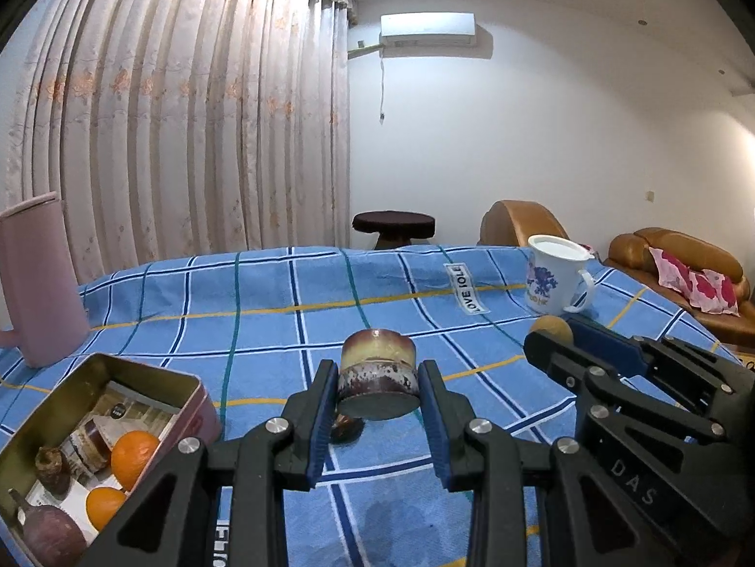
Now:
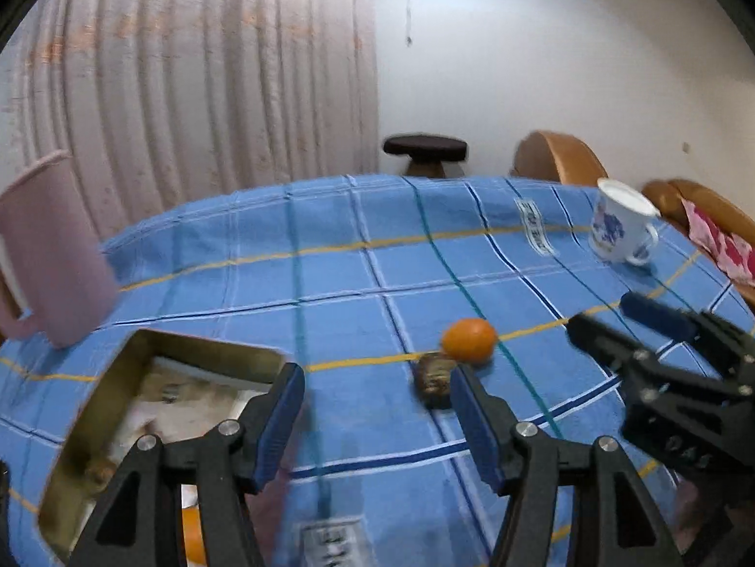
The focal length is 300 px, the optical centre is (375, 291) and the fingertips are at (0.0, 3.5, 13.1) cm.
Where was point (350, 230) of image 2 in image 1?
[286, 295]
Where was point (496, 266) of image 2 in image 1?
[418, 325]
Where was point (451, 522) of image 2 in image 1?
[328, 545]
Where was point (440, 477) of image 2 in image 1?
[323, 502]
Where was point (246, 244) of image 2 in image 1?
[196, 301]
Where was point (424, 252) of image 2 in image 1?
[350, 314]
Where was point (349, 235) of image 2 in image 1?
[285, 298]
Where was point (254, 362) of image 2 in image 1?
[183, 391]
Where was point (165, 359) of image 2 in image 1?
[116, 383]
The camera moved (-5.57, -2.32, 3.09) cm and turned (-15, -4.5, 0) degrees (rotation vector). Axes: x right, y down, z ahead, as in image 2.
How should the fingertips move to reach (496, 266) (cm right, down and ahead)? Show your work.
In image 1: (418, 325)
Lens distortion: too large to triangulate
Estimated depth ≈ 31.1 cm
Right of the camera ≈ 13.4 cm
Down from the camera ≈ -2.8 cm
Offset = (right, down, depth) − fingertips = (13.4, -2.8, 31.1) − (0.0, 3.5, 13.1) = (13.4, -6.3, 18.0) cm
Between the fingers? no
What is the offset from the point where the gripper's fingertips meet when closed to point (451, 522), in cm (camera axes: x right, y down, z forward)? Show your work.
In image 1: (328, 545)
Lens distortion: too large to triangulate
Estimated depth ≈ 12.1 cm
Right of the camera ≈ 4.1 cm
Down from the camera ≈ 12.4 cm
Offset = (right, down, depth) − fingertips = (4.1, 12.4, 12.1) − (0.0, 3.5, 13.1) = (4.1, 8.9, -1.0) cm
Between the fingers? no
